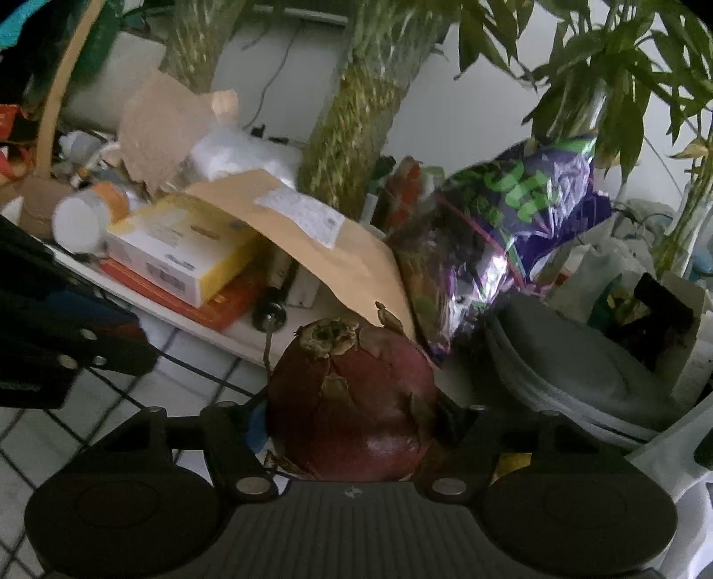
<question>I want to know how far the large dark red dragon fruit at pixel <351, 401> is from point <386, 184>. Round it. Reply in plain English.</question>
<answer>Straight-line distance, the large dark red dragon fruit at pixel <351, 401> to point <386, 184>: 57 centimeters.</answer>
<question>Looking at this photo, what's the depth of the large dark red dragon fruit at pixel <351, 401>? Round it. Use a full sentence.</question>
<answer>Judging by eye, the large dark red dragon fruit at pixel <351, 401> is 10 centimeters from the camera.</answer>
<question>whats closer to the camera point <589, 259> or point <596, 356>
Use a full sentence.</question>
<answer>Point <589, 259> and point <596, 356> differ in depth, and the closer of them is point <596, 356>.</answer>
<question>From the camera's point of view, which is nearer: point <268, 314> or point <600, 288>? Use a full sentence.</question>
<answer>When point <268, 314> and point <600, 288> are compared by distance to the camera, the closer is point <268, 314>.</answer>
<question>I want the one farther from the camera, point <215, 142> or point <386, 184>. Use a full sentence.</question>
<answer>Of point <215, 142> and point <386, 184>, the one farther from the camera is point <386, 184>.</answer>
